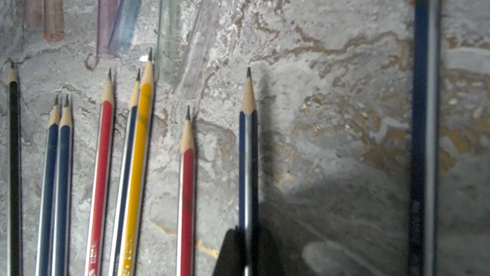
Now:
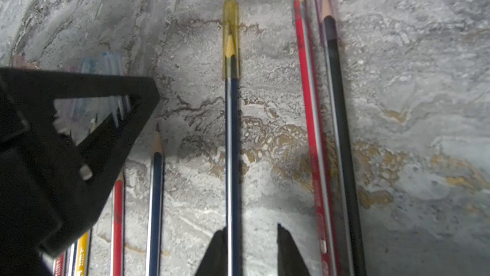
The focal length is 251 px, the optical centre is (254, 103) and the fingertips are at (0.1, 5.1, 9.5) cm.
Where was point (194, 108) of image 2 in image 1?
[331, 49]
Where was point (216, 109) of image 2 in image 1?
[379, 52]
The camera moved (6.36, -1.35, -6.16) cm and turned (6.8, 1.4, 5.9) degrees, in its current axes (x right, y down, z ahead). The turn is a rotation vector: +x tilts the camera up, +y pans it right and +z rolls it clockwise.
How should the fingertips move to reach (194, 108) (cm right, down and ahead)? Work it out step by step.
Match in image 1: (331, 49)
Lens distortion: small
Without the rotation = (331, 49) rotated by (-6.8, -1.4, -5.9) degrees = (319, 73)
Shift in x = 319 − 194 = 125 px
Pixels from centre = 319 − 254 = 65 px
Depth = (focal length × move right − pixels from centre × move ahead) ÷ shift = (251 × 6.36 − 65 × (-6.16)) ÷ 125 = (1596.36 − (-400.4)) ÷ 125 = 1996.76 ÷ 125 = 16.0 cm
Right of the camera = (x − centre x) × depth ÷ focal length = (194 − 254) × 16.0 ÷ 251 = -3.8 cm
Down from the camera = (y − centre y) × depth ÷ focal length = (108 − 103) × 16.0 ÷ 251 = 0.3 cm
Offset = (right, down, depth) − fingertips = (-3.8, 0.3, 16.0) − (0.1, 5.1, 9.5) = (-3.9, -4.8, 6.5) cm
Between the fingers? no
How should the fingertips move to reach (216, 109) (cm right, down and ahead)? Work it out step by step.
Match in image 1: (379, 52)
Lens distortion: small
Without the rotation = (379, 52) rotated by (-6.8, -1.4, -5.9) degrees = (365, 71)
Shift in x = 365 − 216 = 149 px
Pixels from centre = 365 − 254 = 111 px
Depth = (focal length × move right − pixels from centre × move ahead) ÷ shift = (251 × 6.36 − 111 × (-6.16)) ÷ 149 = (1596.36 − (-683.76)) ÷ 149 = 2280.12 ÷ 149 = 15.3 cm
Right of the camera = (x − centre x) × depth ÷ focal length = (216 − 254) × 15.3 ÷ 251 = -2.3 cm
Down from the camera = (y − centre y) × depth ÷ focal length = (109 − 103) × 15.3 ÷ 251 = 0.4 cm
Offset = (right, down, depth) − fingertips = (-2.3, 0.4, 15.3) − (0.1, 5.1, 9.5) = (-2.4, -4.7, 5.8) cm
Between the fingers? no
